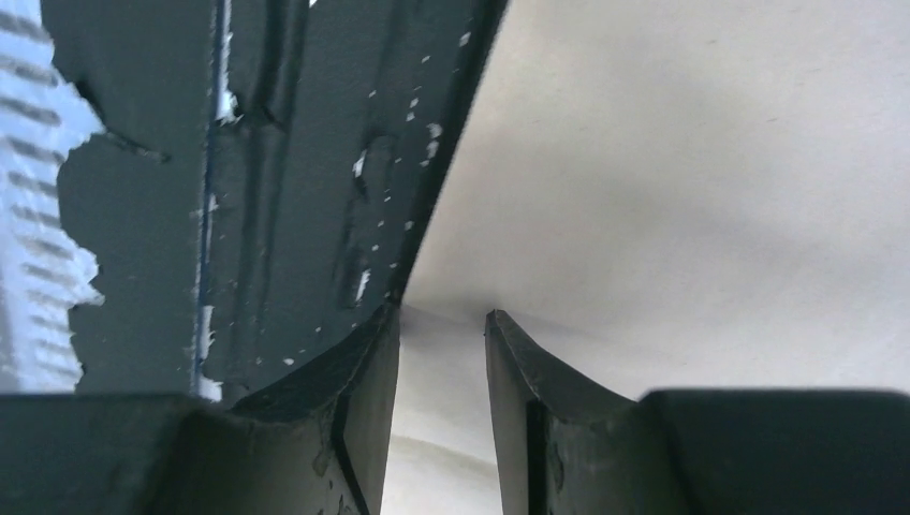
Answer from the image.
What lateral offset do the fingertips have to make up to be aligned with the cloth seen at (699, 160)?
=> 2.6 in right.
What is the distance that the fingertips are from the base plate seen at (301, 160)?
=> 2.5 in.
Find the distance between the cloth seen at (699, 160) and the camera.
=> 4.7 in.
